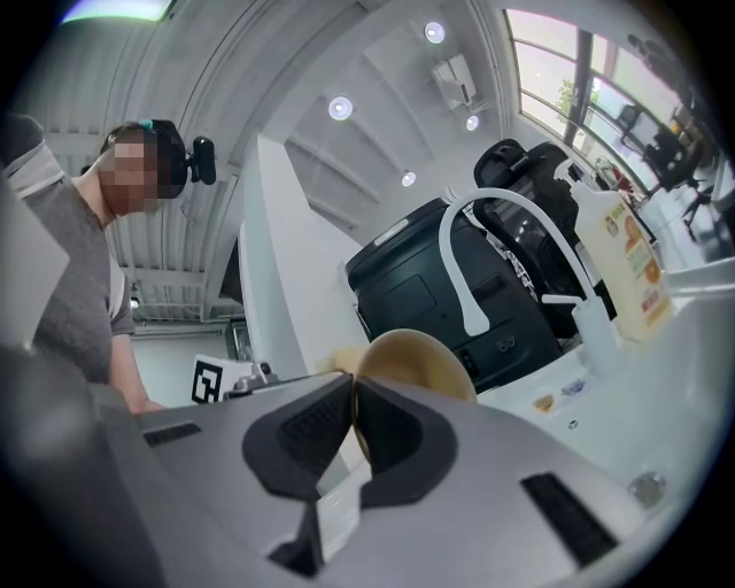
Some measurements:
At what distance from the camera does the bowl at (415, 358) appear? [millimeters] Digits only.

134

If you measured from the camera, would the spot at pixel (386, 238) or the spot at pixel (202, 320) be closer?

spot at pixel (386, 238)

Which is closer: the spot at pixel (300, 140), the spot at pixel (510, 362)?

spot at pixel (510, 362)

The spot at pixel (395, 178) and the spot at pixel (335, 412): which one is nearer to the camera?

spot at pixel (335, 412)

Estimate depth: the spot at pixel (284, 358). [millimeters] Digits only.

391

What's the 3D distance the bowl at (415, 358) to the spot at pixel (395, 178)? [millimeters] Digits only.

5798

